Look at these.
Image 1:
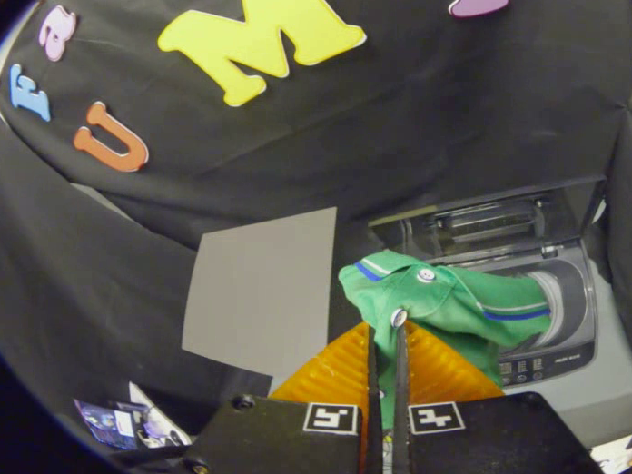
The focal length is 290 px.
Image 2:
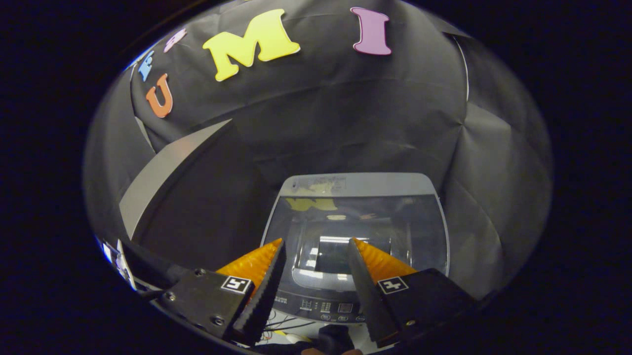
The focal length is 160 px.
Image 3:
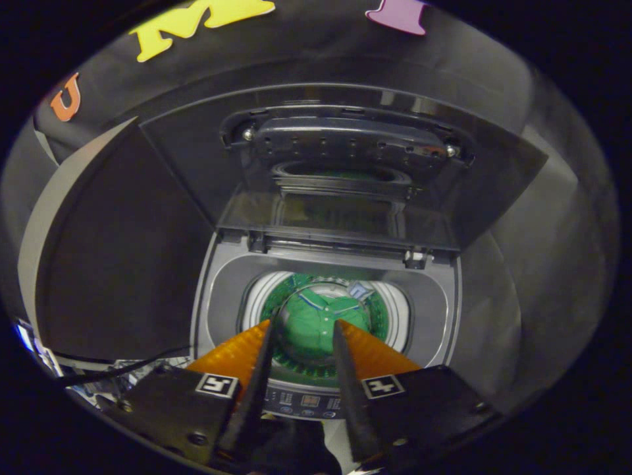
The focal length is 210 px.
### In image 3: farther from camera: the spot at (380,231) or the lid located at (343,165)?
The spot at (380,231).

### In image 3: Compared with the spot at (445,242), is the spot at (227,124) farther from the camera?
No.

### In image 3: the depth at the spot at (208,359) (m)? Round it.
0.08m.

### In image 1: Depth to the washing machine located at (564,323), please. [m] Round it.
0.36m.

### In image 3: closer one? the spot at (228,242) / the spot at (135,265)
The spot at (135,265).

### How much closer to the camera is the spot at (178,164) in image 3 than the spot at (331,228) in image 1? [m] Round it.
0.30m.

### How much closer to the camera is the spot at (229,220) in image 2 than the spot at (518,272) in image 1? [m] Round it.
0.17m.

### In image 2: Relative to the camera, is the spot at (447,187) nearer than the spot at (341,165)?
Yes.

